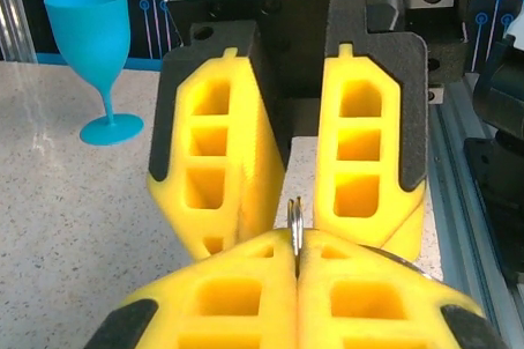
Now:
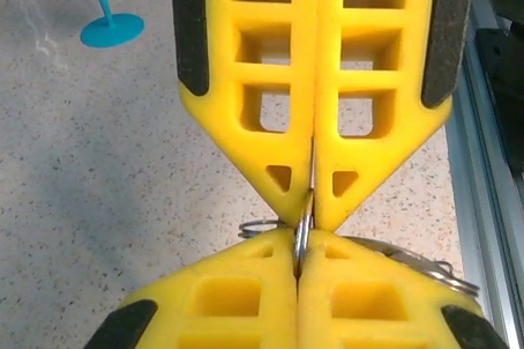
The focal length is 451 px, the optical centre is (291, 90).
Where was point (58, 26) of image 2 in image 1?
[59, 123]
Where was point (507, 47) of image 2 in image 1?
[493, 156]
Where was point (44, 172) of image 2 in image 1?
[25, 270]
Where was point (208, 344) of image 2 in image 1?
on the gripper
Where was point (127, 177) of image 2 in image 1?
[111, 277]
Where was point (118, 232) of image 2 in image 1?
hidden
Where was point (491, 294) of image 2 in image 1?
out of view
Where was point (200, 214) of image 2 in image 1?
hidden
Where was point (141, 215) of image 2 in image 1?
hidden
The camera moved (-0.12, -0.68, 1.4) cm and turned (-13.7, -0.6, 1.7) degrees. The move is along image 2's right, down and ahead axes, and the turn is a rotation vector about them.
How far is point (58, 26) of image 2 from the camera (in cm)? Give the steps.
In image 1: (59, 123)
Lens distortion: small
Corrected for the turn = (59, 123) rotated by (13.7, 0.6, -1.7) degrees = (62, 21)
Parallax in y = 21 - 26 = -5 px, too small to triangulate
Depth by eye ≈ 55.4 cm
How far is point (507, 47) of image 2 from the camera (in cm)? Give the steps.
In image 1: (493, 156)
Lens distortion: small
Corrected for the turn = (493, 156) rotated by (13.7, 0.6, -1.7) degrees = (498, 42)
Parallax in x = 498 - 507 = -9 px, too small to triangulate
Depth by eye ≈ 39.5 cm
